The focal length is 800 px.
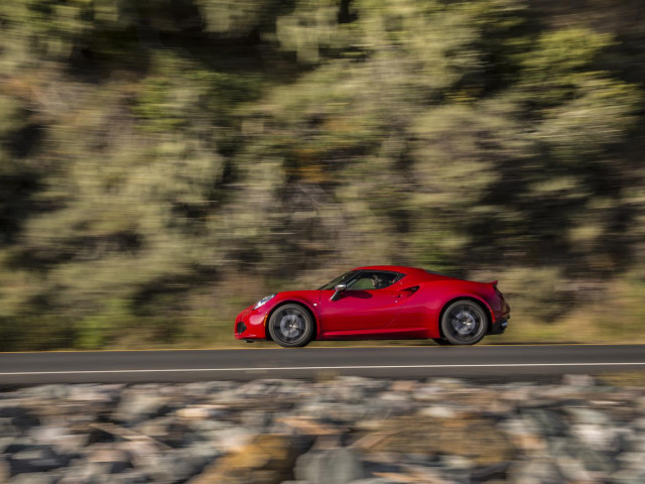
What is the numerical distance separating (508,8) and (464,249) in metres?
4.79

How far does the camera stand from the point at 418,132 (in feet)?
50.9

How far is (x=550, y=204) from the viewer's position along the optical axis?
53.6ft

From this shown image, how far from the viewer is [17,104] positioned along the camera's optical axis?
16391 millimetres

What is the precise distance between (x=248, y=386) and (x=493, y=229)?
9529 millimetres

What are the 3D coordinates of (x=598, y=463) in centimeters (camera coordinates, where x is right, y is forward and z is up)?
(220, 642, -177)

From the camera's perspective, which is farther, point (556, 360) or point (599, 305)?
point (599, 305)

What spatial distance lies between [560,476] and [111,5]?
540 inches

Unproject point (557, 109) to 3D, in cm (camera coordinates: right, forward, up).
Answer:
(469, 1600, 264)

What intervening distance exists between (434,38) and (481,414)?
32.3ft

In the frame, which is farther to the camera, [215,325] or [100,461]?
[215,325]

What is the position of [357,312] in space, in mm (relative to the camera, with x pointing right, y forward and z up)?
(489, 11281, -984)

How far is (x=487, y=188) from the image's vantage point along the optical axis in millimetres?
15469

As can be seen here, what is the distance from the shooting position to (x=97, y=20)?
661 inches

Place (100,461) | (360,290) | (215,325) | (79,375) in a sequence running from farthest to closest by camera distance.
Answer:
(215,325) > (360,290) > (79,375) > (100,461)

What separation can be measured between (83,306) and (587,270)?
10010mm

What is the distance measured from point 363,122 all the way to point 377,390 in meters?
9.16

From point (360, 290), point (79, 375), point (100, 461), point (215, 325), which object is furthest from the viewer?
point (215, 325)

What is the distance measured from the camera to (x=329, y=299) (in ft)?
37.2

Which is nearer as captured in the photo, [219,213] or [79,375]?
[79,375]

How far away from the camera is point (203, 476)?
6.27 meters

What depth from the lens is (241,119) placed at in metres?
16.6

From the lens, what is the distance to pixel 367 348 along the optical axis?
37.7 ft
